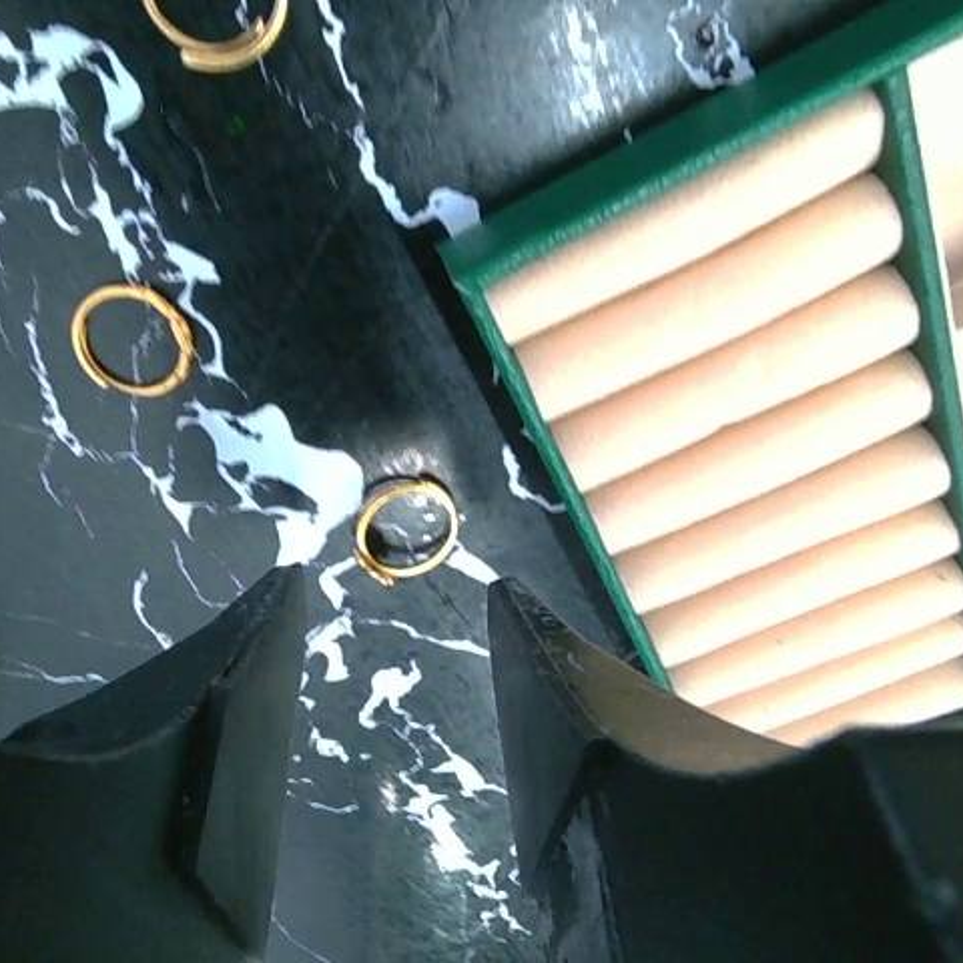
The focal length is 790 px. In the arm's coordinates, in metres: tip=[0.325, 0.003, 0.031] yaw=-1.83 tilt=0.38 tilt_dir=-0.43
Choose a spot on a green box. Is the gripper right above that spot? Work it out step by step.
Green box: at (863, 55)
Where the gripper would land: (394, 532)
Error right in the image ~ 0.064 m
Error up in the image ~ 0.090 m
Image right, in the arm's axes = (cos(yaw), sin(yaw)) = (cos(-1.83), sin(-1.83)) = (-0.256, -0.967)
Image up, in the arm's axes = (-sin(yaw), cos(yaw)) = (0.967, -0.256)
Move = error right * image right + error up * image up = 0.064 * (-0.256, -0.967) + 0.090 * (0.967, -0.256) = (0.071, -0.085) m
Goal = tip + move = (0.325, 0.003) + (0.071, -0.085) = (0.396, -0.082) m
Length of the move = sqrt(0.071**2 + (-0.085)**2) = 0.111 m
Lined up (within 0.02 m)? 0.111 >= 0.02, so no
